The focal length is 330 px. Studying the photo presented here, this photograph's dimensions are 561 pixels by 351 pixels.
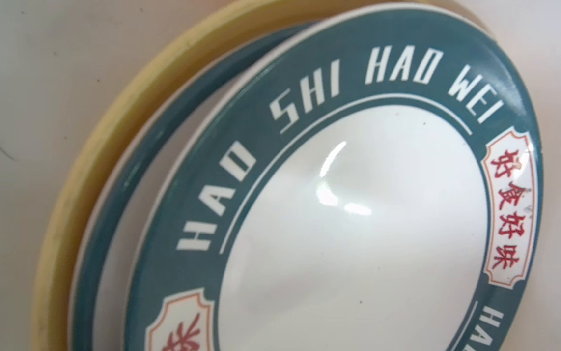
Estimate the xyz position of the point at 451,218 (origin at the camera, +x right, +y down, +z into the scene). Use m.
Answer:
(0.077, 0.018, 0.142)

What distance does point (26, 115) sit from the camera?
0.108 metres

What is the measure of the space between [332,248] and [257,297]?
0.104 ft

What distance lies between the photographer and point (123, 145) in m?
0.085

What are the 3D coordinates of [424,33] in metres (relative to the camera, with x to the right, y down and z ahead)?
(0.045, -0.041, 0.101)

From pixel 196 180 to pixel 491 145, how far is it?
0.125 m

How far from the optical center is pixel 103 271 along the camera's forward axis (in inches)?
3.25

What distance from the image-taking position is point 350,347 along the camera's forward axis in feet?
0.432

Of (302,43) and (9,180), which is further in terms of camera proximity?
(9,180)

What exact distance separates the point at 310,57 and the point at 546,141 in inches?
5.46

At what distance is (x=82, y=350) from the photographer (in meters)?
0.083

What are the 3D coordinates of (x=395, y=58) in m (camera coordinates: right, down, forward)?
(0.036, -0.034, 0.103)

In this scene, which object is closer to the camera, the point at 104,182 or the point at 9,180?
the point at 104,182

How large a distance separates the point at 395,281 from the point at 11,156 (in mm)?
142

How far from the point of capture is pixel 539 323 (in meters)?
0.156

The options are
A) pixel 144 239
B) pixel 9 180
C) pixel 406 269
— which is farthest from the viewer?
pixel 406 269

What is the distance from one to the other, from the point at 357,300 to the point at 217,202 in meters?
0.074

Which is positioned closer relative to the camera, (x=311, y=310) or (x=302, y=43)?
(x=302, y=43)

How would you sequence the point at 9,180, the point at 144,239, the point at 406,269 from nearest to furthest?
1. the point at 144,239
2. the point at 9,180
3. the point at 406,269

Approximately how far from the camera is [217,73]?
0.085 m

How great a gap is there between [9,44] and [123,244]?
2.65 inches

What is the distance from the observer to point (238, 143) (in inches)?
3.43

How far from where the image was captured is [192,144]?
0.261 ft
